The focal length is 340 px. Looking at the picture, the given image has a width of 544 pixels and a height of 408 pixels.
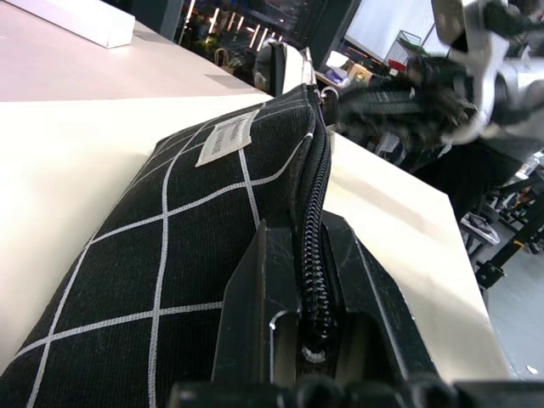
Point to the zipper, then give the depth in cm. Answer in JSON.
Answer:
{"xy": [316, 213], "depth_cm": 7.9}

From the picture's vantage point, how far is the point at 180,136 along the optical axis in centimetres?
22.9

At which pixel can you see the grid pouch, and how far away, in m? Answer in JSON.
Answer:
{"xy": [171, 247], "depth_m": 0.119}

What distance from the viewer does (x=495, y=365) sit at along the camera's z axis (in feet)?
0.80

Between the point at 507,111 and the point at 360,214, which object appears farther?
the point at 360,214

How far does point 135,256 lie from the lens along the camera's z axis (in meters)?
0.12

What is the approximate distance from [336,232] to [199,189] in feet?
0.26

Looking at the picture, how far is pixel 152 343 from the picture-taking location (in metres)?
0.10

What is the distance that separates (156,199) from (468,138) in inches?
8.07

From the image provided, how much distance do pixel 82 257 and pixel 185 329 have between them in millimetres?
72

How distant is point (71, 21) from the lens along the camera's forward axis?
45.9 cm

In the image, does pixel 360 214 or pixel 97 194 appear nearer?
pixel 97 194

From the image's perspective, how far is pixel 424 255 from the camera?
36.2cm

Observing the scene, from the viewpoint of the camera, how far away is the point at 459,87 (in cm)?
21.6

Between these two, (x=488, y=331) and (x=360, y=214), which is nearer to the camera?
(x=488, y=331)

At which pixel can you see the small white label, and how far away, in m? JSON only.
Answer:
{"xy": [227, 137], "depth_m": 0.166}

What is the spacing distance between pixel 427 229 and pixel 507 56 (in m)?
0.26

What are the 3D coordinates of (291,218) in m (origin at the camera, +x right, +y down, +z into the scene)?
(0.005, 0.004, 0.080)

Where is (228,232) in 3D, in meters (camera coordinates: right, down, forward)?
(-0.014, 0.010, 0.110)

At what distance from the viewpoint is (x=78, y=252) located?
0.524 ft
